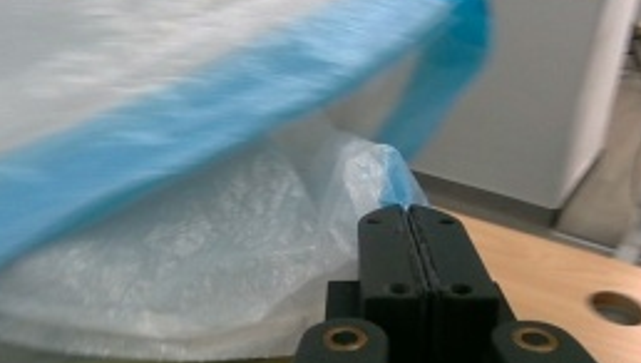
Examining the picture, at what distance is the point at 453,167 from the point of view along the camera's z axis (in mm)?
2039

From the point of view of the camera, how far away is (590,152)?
2.139 m

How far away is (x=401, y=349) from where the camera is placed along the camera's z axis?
3.04 inches

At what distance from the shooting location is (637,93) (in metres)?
3.459

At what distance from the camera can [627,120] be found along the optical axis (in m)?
2.944

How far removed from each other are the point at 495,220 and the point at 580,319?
154.9 cm

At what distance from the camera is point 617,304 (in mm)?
449

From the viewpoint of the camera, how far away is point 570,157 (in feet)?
5.903

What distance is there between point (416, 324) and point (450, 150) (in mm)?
2004

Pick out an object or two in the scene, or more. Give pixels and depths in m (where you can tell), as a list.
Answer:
- blue band (132, 140)
- worktop (617, 304): 0.449 m

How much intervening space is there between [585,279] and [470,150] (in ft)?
5.023

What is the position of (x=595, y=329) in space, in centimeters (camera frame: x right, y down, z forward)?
(22.4, 12.0, 41.8)

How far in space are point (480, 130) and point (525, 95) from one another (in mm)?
202

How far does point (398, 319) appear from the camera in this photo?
0.251ft

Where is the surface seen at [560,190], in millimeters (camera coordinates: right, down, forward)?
(838, 30, 1832)
